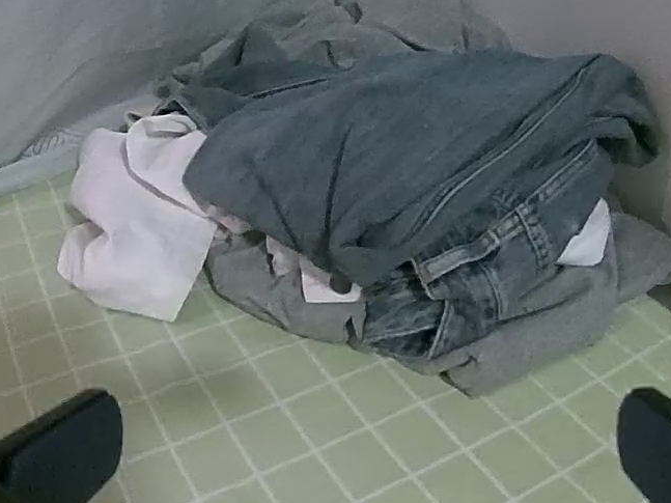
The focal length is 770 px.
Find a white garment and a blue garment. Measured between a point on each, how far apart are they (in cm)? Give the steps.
White garment: at (138, 250), depth: about 53.8 cm
Blue garment: at (438, 179), depth: about 50.2 cm
Difference in the image plane: about 21.7 cm
Depth difference = 53.8 - 50.2 = 3.6 cm
Straight-line distance = sqrt(difference in the image plane^2 + depth difference^2) = sqrt(21.7^2 + 3.6^2) = 22.0 cm
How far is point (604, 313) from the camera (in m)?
0.519
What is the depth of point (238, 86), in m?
0.663
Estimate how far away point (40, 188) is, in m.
0.683
